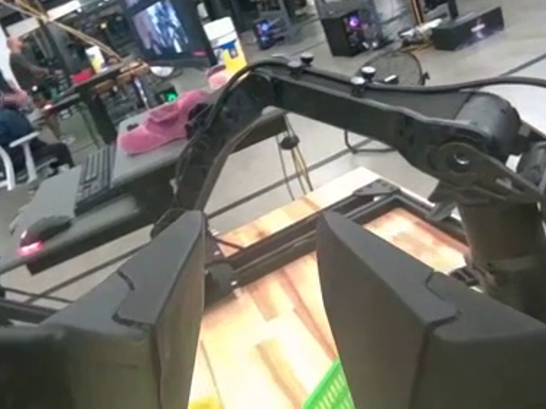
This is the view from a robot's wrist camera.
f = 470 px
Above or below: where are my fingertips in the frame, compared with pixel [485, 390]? above
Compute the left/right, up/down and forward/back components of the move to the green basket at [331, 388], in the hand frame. right by 10.3 centimeters / down by 33.9 centimeters / forward by 26.5 centimeters
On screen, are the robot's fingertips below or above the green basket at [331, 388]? above
